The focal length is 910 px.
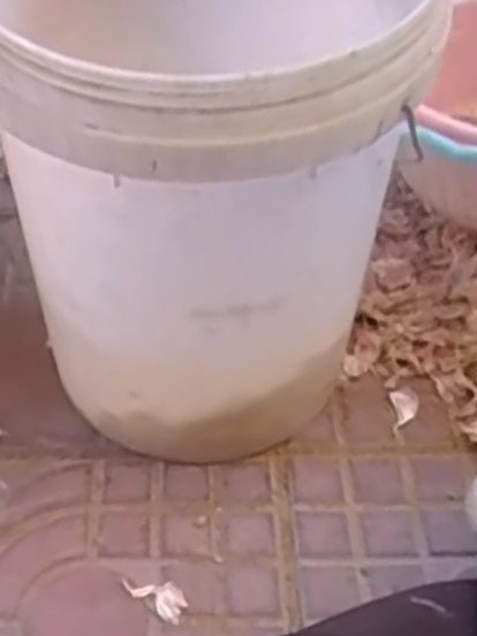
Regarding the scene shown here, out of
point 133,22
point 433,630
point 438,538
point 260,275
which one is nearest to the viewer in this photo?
point 433,630

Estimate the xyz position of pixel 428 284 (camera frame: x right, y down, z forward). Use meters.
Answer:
(0.177, -0.031, 0.879)

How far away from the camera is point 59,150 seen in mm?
531

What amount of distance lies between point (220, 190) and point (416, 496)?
33.6cm

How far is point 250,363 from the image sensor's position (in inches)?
26.05

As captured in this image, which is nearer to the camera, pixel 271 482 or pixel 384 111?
pixel 384 111

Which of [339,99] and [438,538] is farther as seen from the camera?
[438,538]

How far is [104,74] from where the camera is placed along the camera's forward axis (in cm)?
47.9

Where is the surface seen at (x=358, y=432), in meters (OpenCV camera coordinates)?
(0.103, 0.099, 0.790)

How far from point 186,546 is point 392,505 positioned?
17.1 cm

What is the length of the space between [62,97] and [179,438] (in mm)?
325

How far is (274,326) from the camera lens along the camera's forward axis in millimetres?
641

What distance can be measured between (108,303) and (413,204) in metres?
0.431

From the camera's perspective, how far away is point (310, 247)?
1.991 feet

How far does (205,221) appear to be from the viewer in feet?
1.816

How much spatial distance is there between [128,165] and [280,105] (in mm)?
89

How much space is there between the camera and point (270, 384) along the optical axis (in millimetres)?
693

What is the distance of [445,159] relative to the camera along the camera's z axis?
80.7cm

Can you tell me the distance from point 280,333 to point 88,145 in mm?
208

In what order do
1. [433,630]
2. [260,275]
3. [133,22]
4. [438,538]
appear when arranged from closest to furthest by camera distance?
[433,630] → [260,275] → [438,538] → [133,22]

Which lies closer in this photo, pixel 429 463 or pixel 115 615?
pixel 115 615

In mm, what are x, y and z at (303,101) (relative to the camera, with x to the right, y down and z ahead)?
(34, -115, 504)

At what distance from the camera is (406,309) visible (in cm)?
86.4
